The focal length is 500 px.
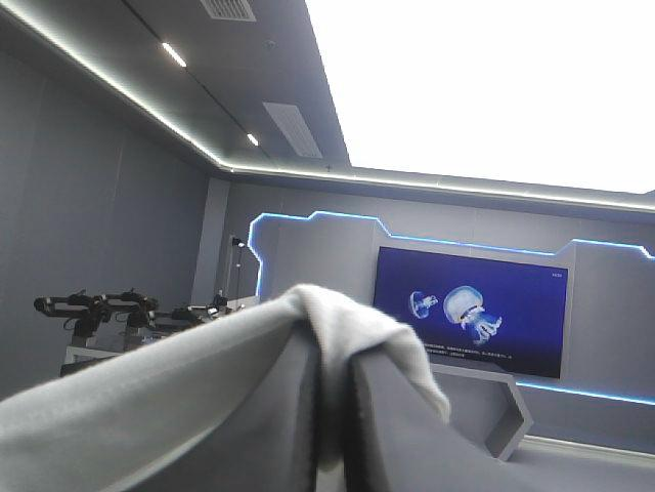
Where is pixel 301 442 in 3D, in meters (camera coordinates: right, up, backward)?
(-0.004, -0.031, -0.072)

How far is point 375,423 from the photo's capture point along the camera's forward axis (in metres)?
0.076

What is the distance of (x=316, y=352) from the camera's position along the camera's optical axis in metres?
0.101

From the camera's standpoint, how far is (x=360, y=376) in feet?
0.299

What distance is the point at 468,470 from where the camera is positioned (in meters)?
0.064

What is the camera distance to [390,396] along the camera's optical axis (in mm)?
84

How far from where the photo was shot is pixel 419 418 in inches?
3.07

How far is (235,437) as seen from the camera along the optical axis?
2.83 inches

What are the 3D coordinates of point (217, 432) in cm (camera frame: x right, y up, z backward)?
(-1.6, -3.0, -7.3)

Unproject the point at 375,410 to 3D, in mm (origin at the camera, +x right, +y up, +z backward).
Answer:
(8, -30, -80)

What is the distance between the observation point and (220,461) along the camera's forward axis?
0.214ft

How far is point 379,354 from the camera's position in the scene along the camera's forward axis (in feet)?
0.328

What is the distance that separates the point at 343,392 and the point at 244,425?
29mm
